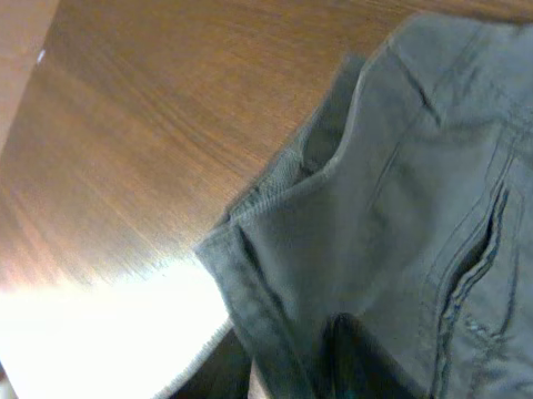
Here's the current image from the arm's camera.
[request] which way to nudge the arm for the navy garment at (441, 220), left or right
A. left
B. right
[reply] B
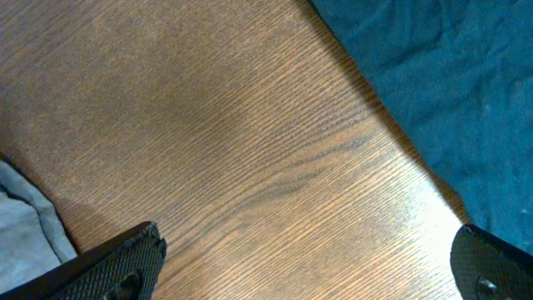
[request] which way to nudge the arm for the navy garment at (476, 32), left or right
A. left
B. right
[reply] B
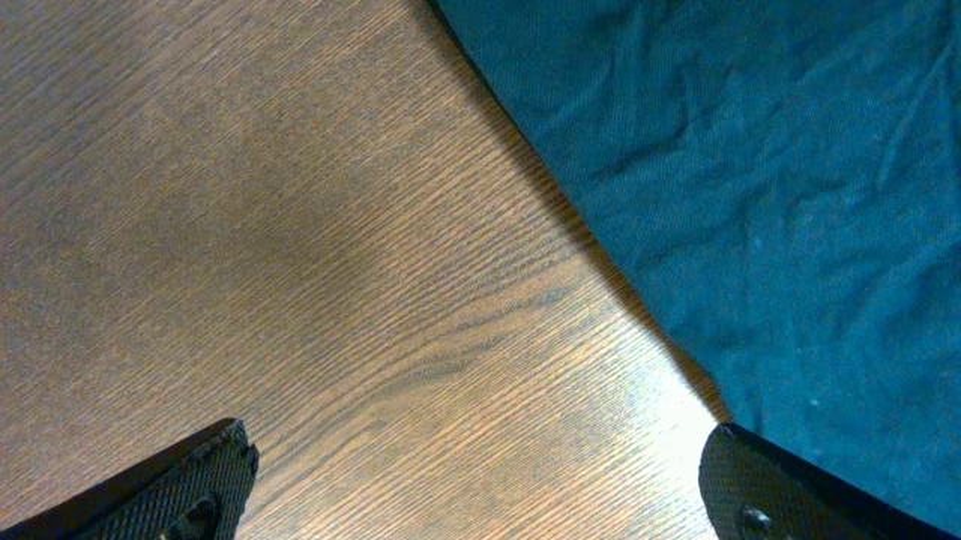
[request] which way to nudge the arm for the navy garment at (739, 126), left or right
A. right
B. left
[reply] A
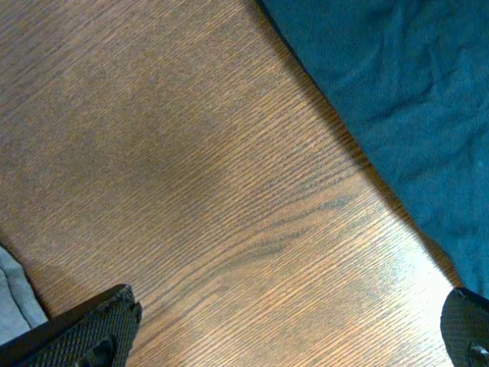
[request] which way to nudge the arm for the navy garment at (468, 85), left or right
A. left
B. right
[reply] B
